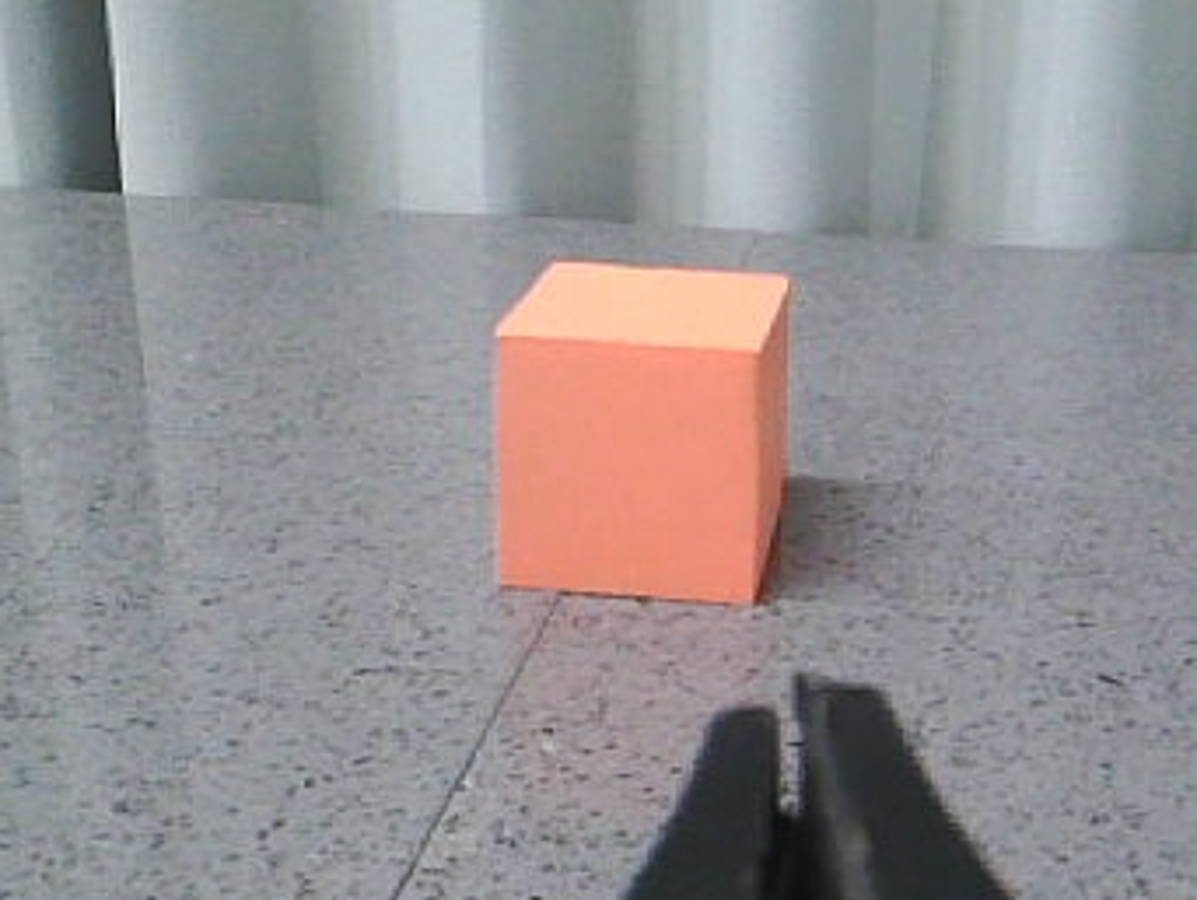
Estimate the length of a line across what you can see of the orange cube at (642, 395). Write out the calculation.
Actual span ≈ 8.2 cm
Edges: (628, 597), (651, 269)
Span in the image = √((651 - 628)² + (597 - 269)²) = 329 px
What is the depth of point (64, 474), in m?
0.459
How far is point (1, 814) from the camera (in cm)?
31.1
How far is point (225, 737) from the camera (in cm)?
33.7
